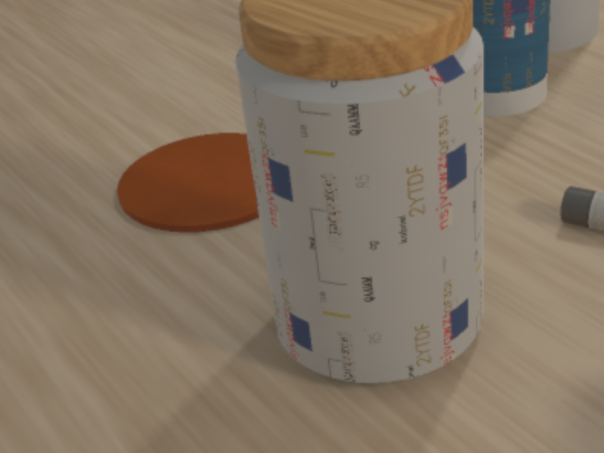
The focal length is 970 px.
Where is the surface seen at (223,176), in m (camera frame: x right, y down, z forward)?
(-0.041, -0.027, 0.521)

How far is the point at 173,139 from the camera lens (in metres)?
0.57

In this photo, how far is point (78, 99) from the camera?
628mm

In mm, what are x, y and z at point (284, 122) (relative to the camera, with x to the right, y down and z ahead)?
(-6, -34, 321)

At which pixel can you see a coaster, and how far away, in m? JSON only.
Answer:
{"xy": [192, 185], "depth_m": 0.516}

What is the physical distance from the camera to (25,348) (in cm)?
42.3

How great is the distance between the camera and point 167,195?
50.9 cm

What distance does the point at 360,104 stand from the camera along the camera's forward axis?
0.31 meters

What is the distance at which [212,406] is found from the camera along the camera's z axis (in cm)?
38.0

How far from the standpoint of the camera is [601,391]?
36.2cm

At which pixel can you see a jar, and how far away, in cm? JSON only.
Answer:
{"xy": [368, 162], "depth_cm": 31.9}

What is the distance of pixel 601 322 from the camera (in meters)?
0.40
